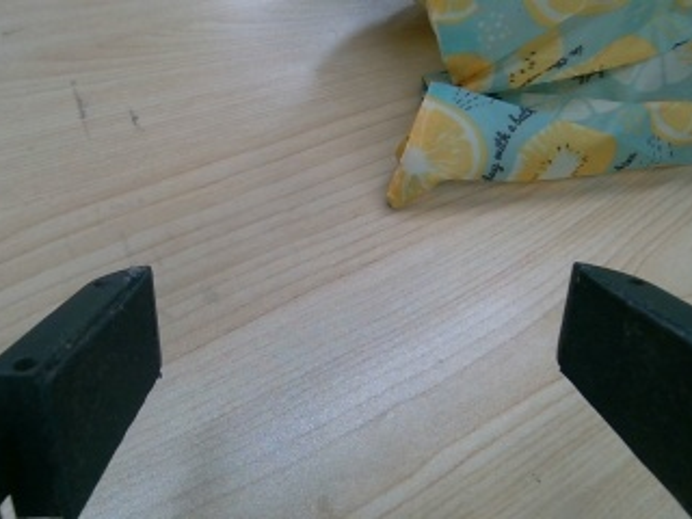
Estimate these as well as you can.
How far off is the spot at pixel <318, 94> from whoever took this picture?
A: 47 centimeters
B: 23 centimeters
B: 23 centimeters
how far is it the spot at pixel <466, 347> to the spot at pixel <351, 245>
A: 12 centimeters
B: 6 centimeters
B: 6 centimeters
distance from camera to the spot at pixel <494, 301>?
A: 5 centimeters
B: 18 centimeters
C: 9 centimeters
B: 18 centimeters
Which is farther away in this picture, the spot at pixel <608, 401> or the spot at pixel <466, 347>?
A: the spot at pixel <608, 401>
B: the spot at pixel <466, 347>
B: the spot at pixel <466, 347>
The spot at pixel <351, 245> is how far from the camera?
A: 9 centimeters
B: 18 centimeters
C: 2 centimeters
D: 4 centimeters
B: 18 centimeters
Give the 3D distance separating the spot at pixel <608, 401> and the spot at pixel <494, 301>.
A: 9 centimeters
B: 5 centimeters
C: 2 centimeters
D: 3 centimeters
A: 9 centimeters
What's the depth to the spot at pixel <258, 280>?
A: 17 centimeters
B: 24 centimeters
A: 17 centimeters
Determine the distance from the spot at pixel <318, 94> to the spot at pixel <258, 280>.
A: 20 centimeters
B: 6 centimeters
C: 11 centimeters
C: 11 centimeters
